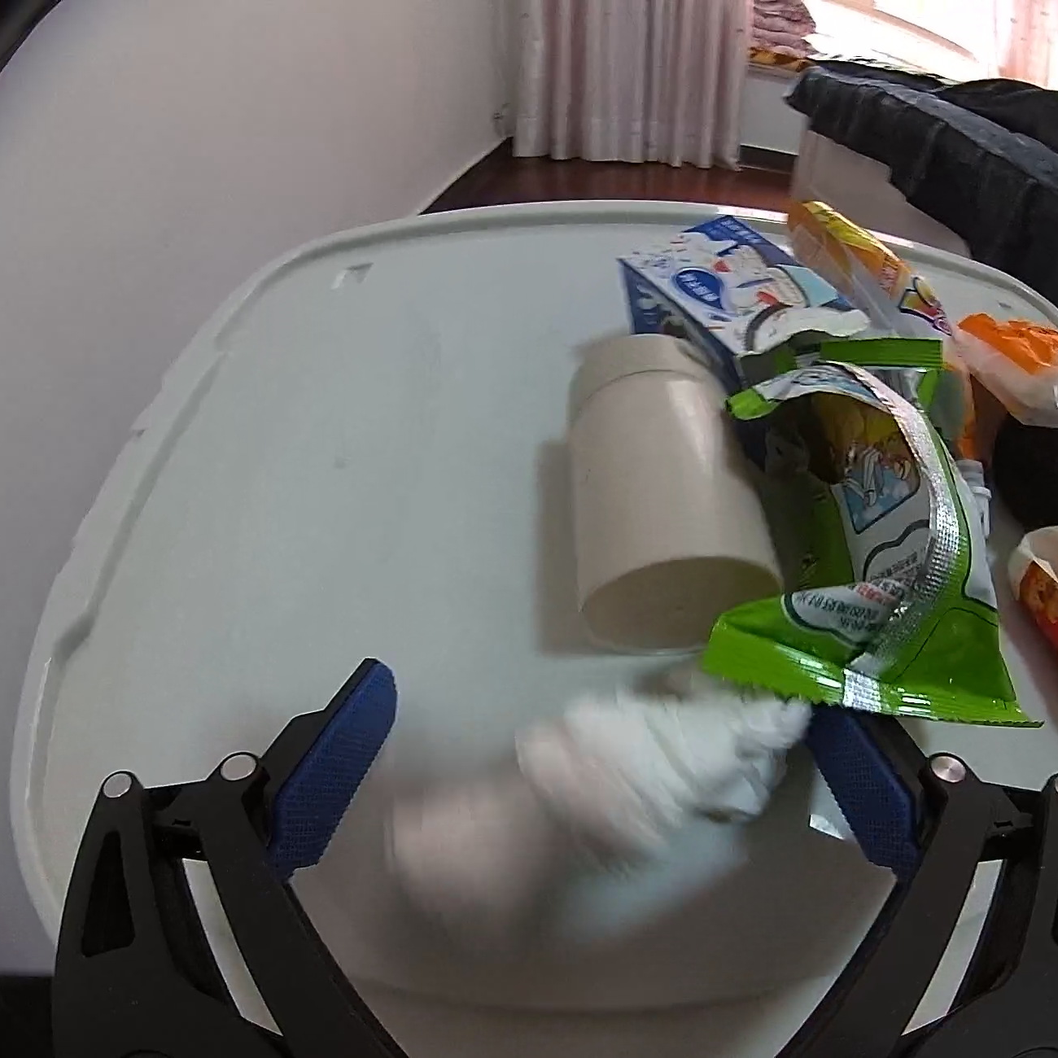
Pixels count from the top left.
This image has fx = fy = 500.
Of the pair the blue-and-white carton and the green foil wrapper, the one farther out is the blue-and-white carton.
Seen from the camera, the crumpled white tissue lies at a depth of 82 millimeters.
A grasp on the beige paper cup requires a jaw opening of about 45 millimeters.
